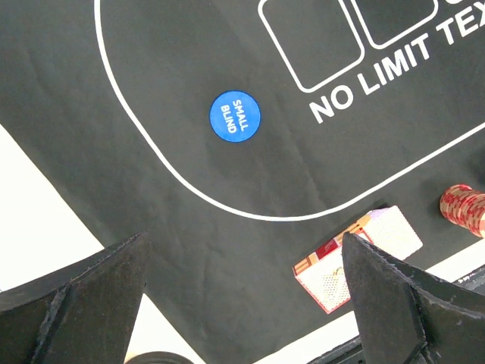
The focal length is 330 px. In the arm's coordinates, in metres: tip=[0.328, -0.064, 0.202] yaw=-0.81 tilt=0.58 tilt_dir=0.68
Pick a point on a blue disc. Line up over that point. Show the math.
Blue disc: at (235, 111)
Going straight down, the gripper lands at: (244, 159)
Offset right in the image: about -0.008 m
Offset up in the image: about 0.048 m
Image right, in the arm's axes = (cos(yaw), sin(yaw)) = (cos(-0.81), sin(-0.81)) = (0.689, -0.724)
Image up, in the arm's axes = (-sin(yaw), cos(yaw)) = (0.724, 0.689)
Move = offset right * image right + offset up * image up = -0.008 * (0.689, -0.724) + 0.048 * (0.724, 0.689) = (0.029, 0.039) m
Target = tip + move = (0.328, -0.064) + (0.029, 0.039) = (0.357, -0.025) m
Distance to move = sqrt(0.029^2 + 0.039^2) = 0.049 m
Lined up already (within 0.02 m)? 0.049 >= 0.02, so no
